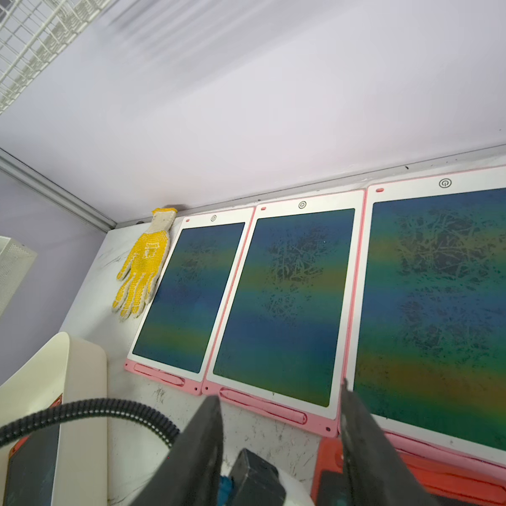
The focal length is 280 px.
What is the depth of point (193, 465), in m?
0.07
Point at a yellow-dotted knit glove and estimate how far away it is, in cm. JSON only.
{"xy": [148, 254], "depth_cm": 60.1}
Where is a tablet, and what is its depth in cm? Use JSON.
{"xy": [170, 348], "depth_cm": 45.0}
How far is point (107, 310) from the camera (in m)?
0.60
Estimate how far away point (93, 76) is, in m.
0.41
